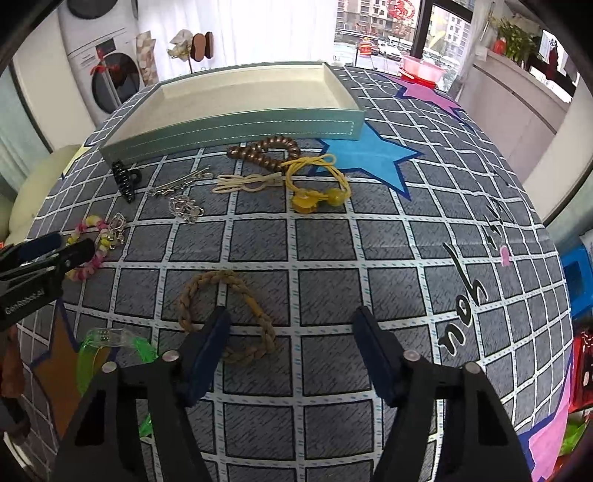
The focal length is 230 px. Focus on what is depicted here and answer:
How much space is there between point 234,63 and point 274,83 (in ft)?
5.465

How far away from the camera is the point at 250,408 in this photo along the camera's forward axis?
0.325 ft

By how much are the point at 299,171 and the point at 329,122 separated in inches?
2.46

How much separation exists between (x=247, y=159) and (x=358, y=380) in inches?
7.30

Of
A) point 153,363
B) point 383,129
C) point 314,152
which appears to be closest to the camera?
point 153,363

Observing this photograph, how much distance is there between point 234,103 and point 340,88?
0.461 ft

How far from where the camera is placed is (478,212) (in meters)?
0.166

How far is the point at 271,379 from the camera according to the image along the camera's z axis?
107 millimetres

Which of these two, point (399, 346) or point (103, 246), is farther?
point (103, 246)

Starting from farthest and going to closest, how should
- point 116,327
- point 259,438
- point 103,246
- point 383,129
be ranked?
point 383,129
point 103,246
point 116,327
point 259,438

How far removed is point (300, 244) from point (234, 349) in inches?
3.00

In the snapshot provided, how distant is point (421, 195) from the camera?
0.562 feet

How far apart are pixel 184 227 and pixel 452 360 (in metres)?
0.207

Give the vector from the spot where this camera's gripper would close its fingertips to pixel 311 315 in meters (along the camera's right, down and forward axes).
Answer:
(0.011, -0.002, -0.005)

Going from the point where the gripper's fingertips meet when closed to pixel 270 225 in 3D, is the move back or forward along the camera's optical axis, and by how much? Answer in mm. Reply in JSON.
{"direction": "forward", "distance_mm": 24}

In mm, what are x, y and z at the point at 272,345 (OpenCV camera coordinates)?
(-9, 48, 112)

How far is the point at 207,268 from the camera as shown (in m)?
0.138

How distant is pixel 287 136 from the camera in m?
0.200

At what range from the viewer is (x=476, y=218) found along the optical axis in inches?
6.40

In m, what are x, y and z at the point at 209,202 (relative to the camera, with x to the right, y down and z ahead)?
(-0.062, -0.039, 0.165)

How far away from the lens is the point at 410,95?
0.993 feet

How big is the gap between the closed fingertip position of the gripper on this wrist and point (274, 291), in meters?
0.018

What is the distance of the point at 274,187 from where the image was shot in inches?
6.78

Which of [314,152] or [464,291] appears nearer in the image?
[464,291]

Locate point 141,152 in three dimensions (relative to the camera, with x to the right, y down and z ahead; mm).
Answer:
(-159, -108, 188)

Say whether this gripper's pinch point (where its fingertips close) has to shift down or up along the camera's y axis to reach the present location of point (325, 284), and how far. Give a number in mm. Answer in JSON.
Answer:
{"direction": "up", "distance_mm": 18}
